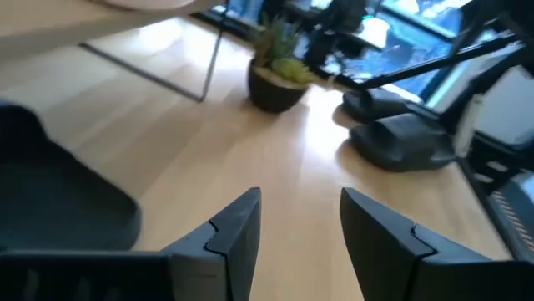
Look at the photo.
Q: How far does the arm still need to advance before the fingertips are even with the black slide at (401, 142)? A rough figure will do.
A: 0.31 metres
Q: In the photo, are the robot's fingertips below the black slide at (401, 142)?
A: yes
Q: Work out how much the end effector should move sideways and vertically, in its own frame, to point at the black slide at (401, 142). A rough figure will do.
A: 0.20 metres right; 0.08 metres down
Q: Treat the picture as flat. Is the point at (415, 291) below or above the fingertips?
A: below
